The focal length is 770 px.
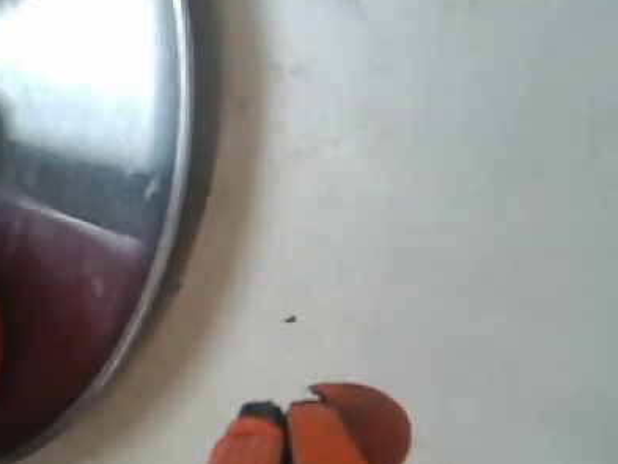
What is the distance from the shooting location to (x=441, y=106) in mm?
183

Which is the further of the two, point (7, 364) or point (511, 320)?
point (7, 364)

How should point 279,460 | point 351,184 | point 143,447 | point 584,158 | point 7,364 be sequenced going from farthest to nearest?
point 7,364, point 143,447, point 351,184, point 584,158, point 279,460

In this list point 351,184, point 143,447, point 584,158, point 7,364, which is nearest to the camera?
point 584,158

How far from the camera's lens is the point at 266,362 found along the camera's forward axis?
0.691ft

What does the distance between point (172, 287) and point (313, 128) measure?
6.5 centimetres

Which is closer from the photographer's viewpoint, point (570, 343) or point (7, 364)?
point (570, 343)

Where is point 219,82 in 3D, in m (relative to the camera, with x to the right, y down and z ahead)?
(-0.025, -0.042, 0.216)

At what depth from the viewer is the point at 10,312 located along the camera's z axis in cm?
26.2

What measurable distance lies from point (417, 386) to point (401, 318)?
17mm

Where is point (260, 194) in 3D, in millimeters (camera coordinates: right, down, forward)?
(-13, -10, 210)

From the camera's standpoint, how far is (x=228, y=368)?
0.713 feet

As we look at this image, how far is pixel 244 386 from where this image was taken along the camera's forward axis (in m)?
0.214

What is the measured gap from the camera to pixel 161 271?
215 millimetres

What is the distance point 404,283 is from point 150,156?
0.087m

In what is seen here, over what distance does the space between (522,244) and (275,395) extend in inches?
3.10

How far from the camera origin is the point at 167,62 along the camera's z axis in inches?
8.63

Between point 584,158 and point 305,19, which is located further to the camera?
point 305,19

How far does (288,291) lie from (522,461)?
2.81 inches

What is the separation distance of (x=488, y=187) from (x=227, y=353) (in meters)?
0.087

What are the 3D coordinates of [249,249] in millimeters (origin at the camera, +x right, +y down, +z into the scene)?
(-16, 5, 213)

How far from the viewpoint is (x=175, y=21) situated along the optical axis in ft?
0.704

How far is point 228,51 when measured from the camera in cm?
21.5
